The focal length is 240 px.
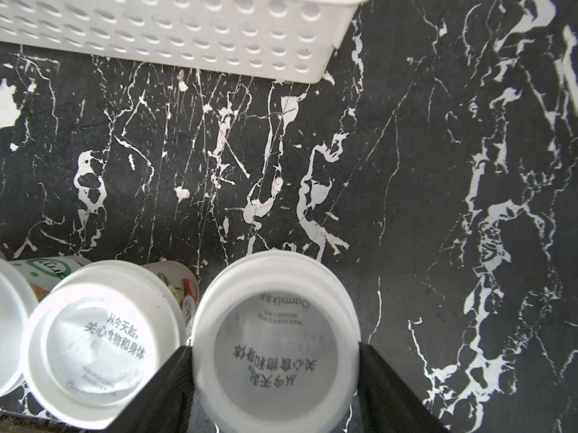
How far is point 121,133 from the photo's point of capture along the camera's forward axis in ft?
0.580

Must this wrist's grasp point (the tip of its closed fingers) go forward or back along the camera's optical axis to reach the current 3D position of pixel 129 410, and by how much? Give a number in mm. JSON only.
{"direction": "back", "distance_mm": 34}

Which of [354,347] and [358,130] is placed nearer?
[354,347]

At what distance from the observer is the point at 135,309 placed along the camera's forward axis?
104 millimetres

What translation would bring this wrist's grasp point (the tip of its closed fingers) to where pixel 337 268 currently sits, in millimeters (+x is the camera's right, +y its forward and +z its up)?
(41, 92, 15)

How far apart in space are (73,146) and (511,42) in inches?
13.00

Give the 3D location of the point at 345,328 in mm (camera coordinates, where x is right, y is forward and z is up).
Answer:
(19, 83, -36)

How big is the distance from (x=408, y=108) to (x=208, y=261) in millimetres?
183

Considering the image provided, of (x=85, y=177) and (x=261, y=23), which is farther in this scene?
(x=85, y=177)

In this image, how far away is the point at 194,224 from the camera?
18.1cm

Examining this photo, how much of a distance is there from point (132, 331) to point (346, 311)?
0.105 metres

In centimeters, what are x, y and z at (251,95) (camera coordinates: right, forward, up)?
(-2.8, 18.0, 8.4)

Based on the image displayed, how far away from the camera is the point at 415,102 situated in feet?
0.606

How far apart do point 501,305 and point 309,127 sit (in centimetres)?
19.2

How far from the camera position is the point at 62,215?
0.177m

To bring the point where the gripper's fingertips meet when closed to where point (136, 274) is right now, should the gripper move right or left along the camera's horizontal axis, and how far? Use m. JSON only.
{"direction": "left", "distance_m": 0.069}

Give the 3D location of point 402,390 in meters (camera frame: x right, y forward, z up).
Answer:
(0.032, 0.071, -0.047)

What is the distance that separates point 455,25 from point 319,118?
0.377ft

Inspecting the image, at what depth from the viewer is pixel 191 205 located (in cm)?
18.1

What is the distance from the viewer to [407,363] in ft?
0.628

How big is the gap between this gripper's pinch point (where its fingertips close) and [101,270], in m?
0.090

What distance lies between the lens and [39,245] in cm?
17.7

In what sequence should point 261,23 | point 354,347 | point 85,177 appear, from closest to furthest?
point 354,347
point 261,23
point 85,177

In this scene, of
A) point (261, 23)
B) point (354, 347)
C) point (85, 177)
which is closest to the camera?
point (354, 347)

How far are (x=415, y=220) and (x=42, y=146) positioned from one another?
0.943 ft

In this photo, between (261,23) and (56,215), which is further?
(56,215)

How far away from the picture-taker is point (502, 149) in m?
0.188
